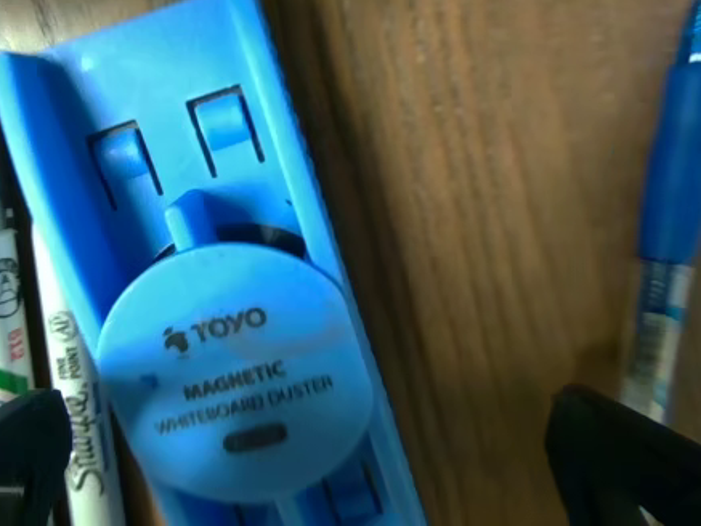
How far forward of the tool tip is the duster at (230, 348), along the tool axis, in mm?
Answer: 8
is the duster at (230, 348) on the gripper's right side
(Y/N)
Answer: N
